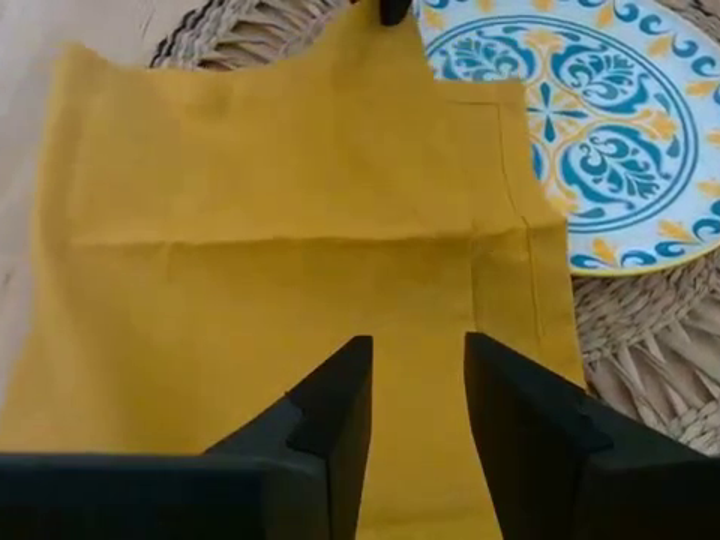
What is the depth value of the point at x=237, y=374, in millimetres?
190mm
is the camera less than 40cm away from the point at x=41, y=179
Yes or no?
yes
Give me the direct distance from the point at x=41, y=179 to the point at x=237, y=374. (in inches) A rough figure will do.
5in
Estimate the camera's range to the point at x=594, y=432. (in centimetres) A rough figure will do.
6cm
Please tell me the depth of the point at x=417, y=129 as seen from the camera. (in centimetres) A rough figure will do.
23cm
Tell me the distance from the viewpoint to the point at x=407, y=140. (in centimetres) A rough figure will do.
23cm
